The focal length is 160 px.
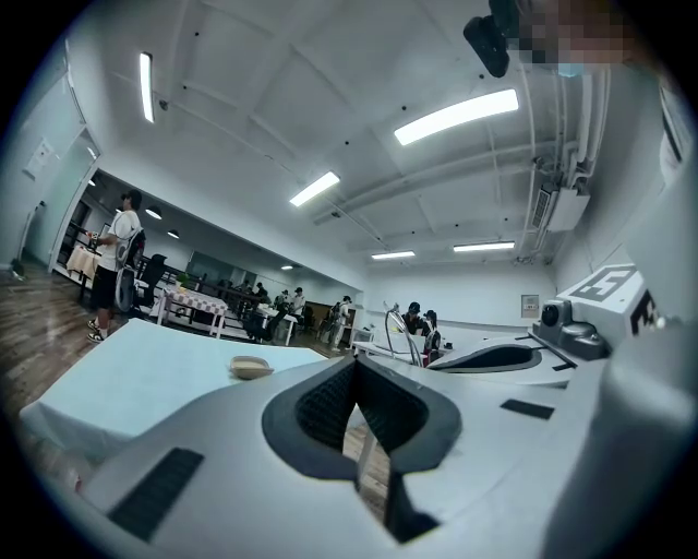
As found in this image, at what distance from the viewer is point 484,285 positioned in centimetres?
350.1

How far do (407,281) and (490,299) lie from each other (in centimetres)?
239.4

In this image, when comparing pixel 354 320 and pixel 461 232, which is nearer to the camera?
pixel 461 232

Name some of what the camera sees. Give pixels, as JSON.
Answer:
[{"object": "small wall sign", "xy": [528, 306]}]

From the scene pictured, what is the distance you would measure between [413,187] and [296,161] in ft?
7.375

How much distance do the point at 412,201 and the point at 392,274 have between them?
2789 millimetres

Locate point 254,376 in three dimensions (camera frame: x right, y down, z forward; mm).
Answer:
(-364, 377, 515)

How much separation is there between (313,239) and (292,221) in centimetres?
77.3

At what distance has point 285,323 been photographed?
4.292 meters

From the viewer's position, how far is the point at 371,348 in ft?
6.609

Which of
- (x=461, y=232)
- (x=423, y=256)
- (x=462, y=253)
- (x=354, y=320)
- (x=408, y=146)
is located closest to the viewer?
(x=408, y=146)

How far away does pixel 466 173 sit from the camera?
1904 millimetres

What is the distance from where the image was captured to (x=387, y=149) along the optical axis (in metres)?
2.102

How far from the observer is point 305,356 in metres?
1.056

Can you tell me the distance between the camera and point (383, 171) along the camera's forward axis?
258.7 centimetres

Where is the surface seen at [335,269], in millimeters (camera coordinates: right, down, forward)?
(-482, -226, 5056)

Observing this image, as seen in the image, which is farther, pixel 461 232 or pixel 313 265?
pixel 313 265

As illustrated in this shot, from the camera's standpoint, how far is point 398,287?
5.139 metres
